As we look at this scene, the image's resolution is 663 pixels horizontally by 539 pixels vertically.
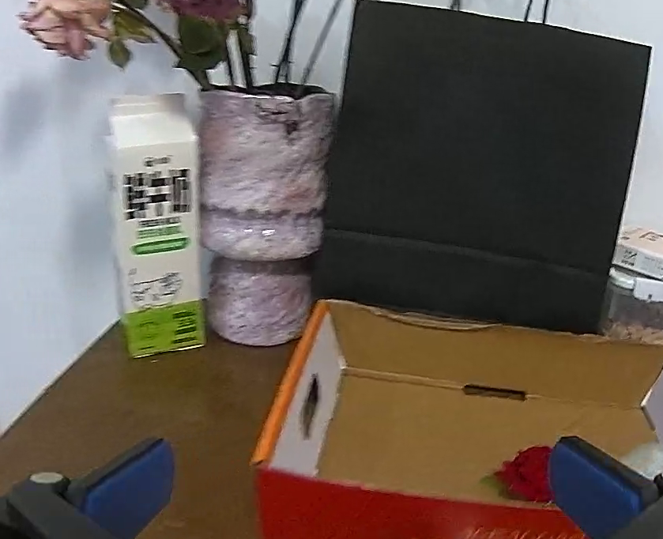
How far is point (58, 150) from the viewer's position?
0.659 meters

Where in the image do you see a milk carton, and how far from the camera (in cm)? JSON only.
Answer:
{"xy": [156, 229], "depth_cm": 49.3}

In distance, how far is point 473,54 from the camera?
0.445 metres

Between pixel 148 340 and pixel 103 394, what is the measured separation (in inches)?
2.96

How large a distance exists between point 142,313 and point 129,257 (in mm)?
55

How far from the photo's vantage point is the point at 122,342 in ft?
1.802

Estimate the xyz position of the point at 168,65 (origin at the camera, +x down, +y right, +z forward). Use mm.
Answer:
(-222, -178, 598)

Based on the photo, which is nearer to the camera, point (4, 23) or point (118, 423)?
point (118, 423)

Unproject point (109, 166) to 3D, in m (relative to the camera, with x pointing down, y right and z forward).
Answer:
(-0.090, -0.192, 0.479)

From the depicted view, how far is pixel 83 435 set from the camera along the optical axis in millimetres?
414

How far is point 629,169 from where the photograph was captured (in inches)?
17.09

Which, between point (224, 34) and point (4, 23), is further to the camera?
point (4, 23)

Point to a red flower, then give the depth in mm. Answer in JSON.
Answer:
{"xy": [528, 470], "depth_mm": 375}

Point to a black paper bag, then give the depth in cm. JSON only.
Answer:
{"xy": [484, 166], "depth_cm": 47.0}

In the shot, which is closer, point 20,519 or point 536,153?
point 20,519

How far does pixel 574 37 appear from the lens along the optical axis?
1.368 ft

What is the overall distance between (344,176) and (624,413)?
33.4 cm

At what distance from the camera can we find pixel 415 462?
1.378ft

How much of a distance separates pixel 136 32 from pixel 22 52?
0.970 feet

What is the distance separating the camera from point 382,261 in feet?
1.678

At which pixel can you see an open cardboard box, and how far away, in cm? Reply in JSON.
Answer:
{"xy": [405, 514], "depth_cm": 29.4}
